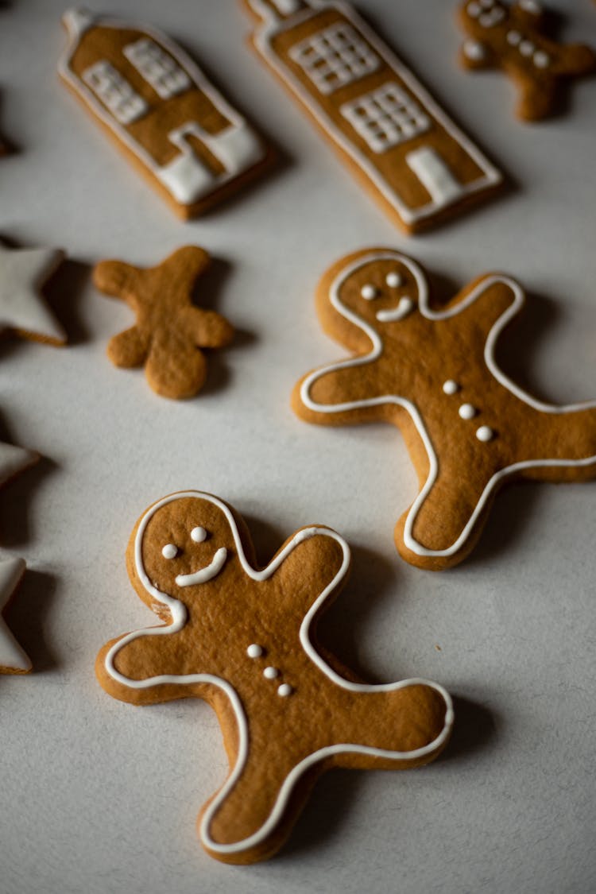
Jaw opening for the gingerbread man cookie seen at (259, 667) (cm)? -> 8.3 cm
